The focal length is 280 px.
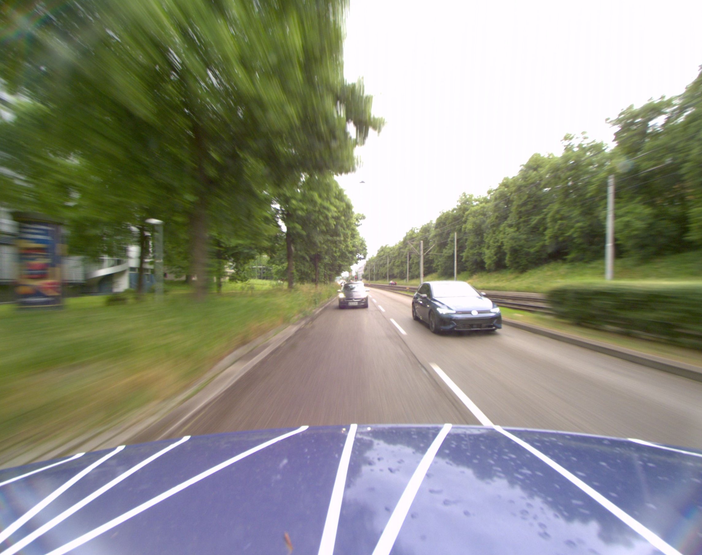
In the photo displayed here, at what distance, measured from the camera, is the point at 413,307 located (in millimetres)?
10256

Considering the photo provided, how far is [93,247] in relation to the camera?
14.3m

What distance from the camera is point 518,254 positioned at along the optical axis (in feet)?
130

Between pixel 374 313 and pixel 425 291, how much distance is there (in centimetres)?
348

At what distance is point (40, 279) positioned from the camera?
36.2 feet

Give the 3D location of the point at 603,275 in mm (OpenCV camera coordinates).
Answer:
(23812, -132, 25910)

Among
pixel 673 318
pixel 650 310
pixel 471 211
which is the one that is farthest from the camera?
pixel 471 211

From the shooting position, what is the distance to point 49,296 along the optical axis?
11.2m

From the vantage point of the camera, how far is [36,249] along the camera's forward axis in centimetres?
1099

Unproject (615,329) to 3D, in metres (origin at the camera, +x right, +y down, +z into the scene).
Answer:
(6.42, 1.25, 6.63)

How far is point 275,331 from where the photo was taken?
803 centimetres

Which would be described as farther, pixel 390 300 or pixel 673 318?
pixel 390 300

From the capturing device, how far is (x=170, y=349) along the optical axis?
14.0ft

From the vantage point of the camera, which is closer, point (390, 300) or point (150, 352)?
point (150, 352)

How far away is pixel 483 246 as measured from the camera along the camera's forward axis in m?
48.8

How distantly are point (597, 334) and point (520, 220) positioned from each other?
1557 inches

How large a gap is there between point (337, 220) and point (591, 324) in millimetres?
14180

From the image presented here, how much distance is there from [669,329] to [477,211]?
56.2m

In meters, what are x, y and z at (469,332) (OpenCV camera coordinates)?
(3.48, 1.62, 8.04)

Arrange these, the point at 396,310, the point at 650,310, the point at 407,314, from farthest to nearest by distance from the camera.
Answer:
the point at 396,310 > the point at 407,314 > the point at 650,310

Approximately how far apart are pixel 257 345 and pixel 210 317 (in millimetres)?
1266

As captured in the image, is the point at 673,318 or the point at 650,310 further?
the point at 650,310

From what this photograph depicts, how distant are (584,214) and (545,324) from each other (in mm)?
31520
